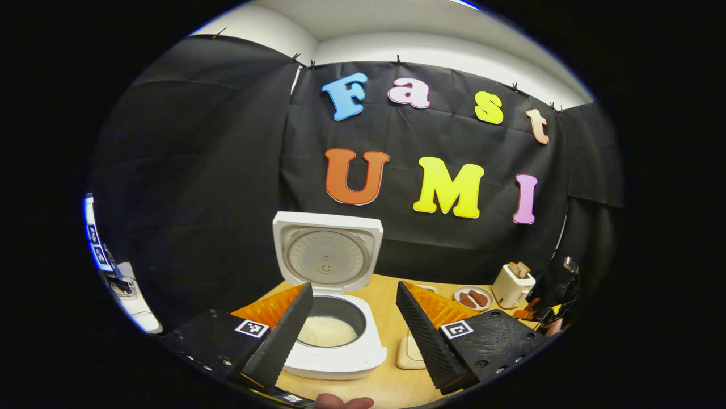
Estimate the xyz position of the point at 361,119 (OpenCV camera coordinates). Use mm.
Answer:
(-7, -511, 835)

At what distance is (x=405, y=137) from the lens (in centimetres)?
80.2

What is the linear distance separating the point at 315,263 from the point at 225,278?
2.058 feet

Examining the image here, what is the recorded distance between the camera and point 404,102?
2.540ft

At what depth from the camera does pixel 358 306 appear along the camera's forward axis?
15.25 inches

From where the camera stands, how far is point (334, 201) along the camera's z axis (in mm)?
890

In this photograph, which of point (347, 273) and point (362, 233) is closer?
point (362, 233)

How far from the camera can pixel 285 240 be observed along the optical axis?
34.4cm

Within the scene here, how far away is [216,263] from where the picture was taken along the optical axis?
57.3 cm

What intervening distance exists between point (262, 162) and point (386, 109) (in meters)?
0.696

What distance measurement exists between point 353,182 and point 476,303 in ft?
2.737

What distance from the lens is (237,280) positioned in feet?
2.190

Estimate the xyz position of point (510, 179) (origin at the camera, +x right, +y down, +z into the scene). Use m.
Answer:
(0.732, -0.155, 0.661)

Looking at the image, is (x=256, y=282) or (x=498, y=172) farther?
(x=256, y=282)

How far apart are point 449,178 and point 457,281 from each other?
607mm

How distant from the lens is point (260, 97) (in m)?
0.651

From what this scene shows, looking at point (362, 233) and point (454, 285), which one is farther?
point (454, 285)

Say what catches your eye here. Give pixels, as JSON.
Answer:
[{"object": "white rice cooker", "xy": [340, 355]}]
